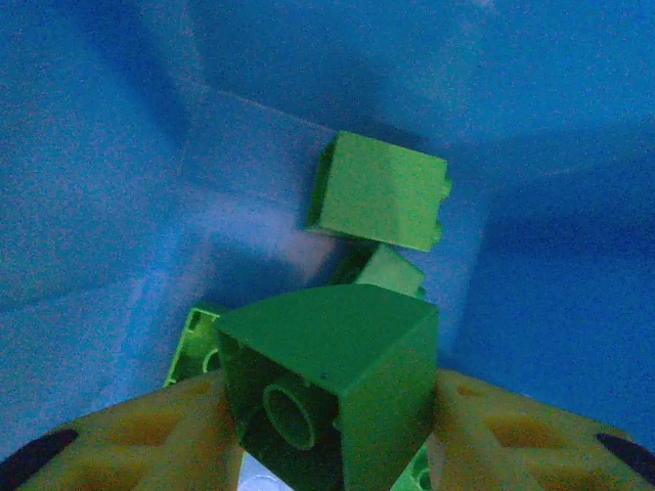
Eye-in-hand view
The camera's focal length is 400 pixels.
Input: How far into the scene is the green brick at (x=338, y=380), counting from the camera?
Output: about 57 mm
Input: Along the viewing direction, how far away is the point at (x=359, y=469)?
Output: about 63 mm
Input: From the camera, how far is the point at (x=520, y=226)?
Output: about 145 mm
